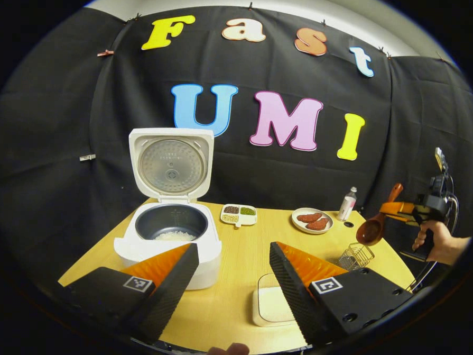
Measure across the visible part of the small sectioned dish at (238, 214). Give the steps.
Actual size ≈ 16.2 cm
Edge pixels: (220, 215), (257, 217)
Size in pixels = √((257 - 220)² + (217 - 215)²) = 37 px
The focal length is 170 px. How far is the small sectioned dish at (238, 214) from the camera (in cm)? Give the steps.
Depth = focal length × actual size / size in pixels = 170 × 16.2 / 37 = 74.4 cm
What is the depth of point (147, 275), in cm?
7.9
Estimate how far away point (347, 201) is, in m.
0.659
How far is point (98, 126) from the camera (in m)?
0.704
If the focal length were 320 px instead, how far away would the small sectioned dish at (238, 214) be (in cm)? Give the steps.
Depth = focal length × actual size / size in pixels = 320 × 16.2 / 37 = 140.1 cm
